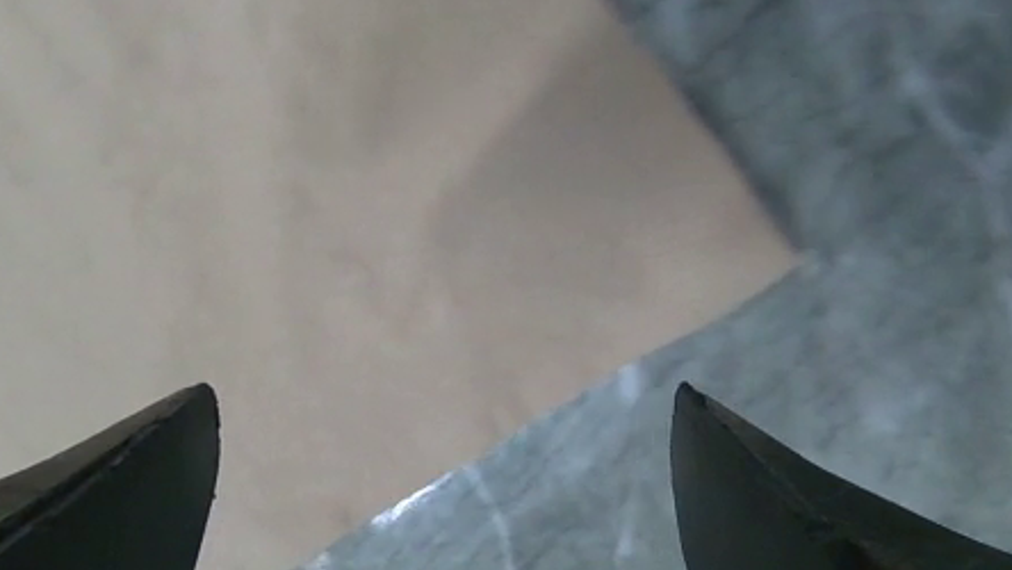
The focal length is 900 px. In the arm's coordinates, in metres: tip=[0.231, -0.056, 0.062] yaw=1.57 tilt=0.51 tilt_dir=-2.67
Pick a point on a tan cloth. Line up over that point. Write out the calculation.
Tan cloth: at (158, 76)
Going straight down, the gripper lands at: (511, 286)
Offset right in the picture ≈ -0.078 m
Offset up in the picture ≈ 0.043 m
Picture right, in the arm's axes = (cos(yaw), sin(yaw)) = (cos(1.57), sin(1.57)) = (0.001, 1.000)
Picture up, in the arm's axes = (-sin(yaw), cos(yaw)) = (-1.000, 0.001)
Move = offset right × picture right + offset up × picture up = -0.078 × (0.001, 1.000) + 0.043 × (-1.000, 0.001) = (-0.043, -0.078) m
Goal = tip + move = (0.231, -0.056) + (-0.043, -0.078) = (0.188, -0.134) m
Distance to move = √((-0.043)² + (-0.078)²) = 0.089 m
Lined up before the move (within 0.02 m)? 0.089 ≥ 0.02, so no
